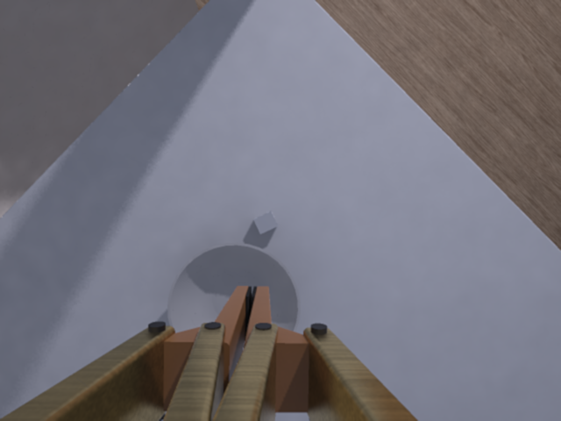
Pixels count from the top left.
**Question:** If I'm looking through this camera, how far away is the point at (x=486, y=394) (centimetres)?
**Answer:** 46.0

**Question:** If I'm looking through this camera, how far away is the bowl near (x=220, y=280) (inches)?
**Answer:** 17.3

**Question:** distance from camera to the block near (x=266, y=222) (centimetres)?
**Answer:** 42.5

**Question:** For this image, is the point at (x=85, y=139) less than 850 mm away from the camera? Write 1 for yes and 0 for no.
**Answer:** 1

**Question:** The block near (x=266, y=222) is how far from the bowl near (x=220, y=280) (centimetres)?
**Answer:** 9.6

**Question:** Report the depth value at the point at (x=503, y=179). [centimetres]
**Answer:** 124.2

